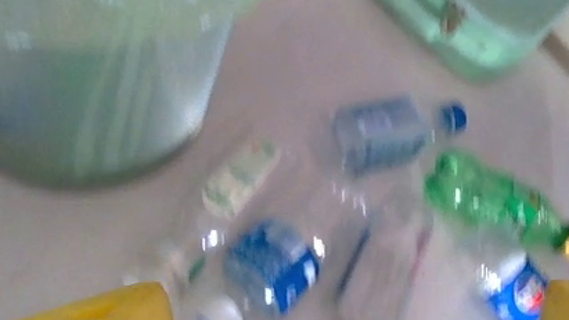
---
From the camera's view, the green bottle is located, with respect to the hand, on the right.
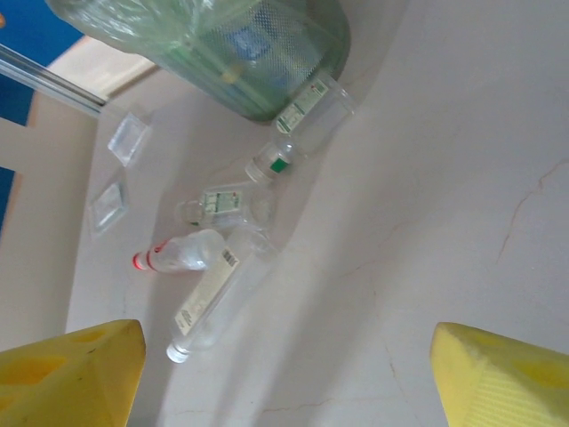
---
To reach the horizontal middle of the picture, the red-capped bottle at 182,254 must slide right.
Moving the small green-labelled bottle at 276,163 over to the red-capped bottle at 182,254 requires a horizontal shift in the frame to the left.
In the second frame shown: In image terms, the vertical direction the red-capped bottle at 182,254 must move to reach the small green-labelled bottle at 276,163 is up.
